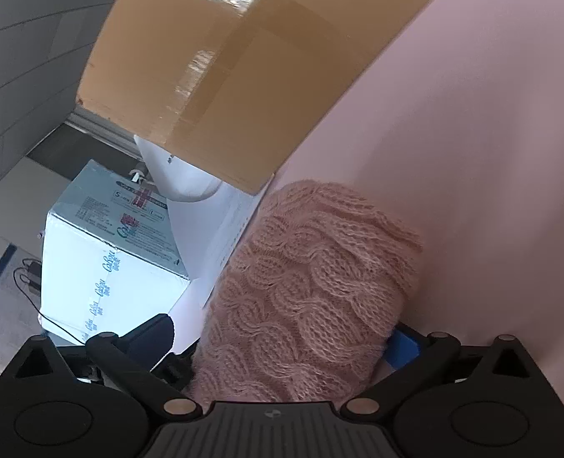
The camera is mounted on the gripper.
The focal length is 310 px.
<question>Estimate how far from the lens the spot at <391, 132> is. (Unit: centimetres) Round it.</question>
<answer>23cm, roughly.</answer>
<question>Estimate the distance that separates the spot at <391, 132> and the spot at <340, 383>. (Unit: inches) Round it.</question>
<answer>The distance is about 8in.</answer>
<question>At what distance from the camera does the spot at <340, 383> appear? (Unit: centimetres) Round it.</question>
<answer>10cm or so.</answer>
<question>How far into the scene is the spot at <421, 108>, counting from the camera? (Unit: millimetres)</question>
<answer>205mm, roughly.</answer>
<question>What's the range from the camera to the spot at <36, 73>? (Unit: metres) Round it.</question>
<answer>I'd say 2.06m.</answer>
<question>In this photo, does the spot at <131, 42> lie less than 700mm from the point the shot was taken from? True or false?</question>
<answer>True.</answer>
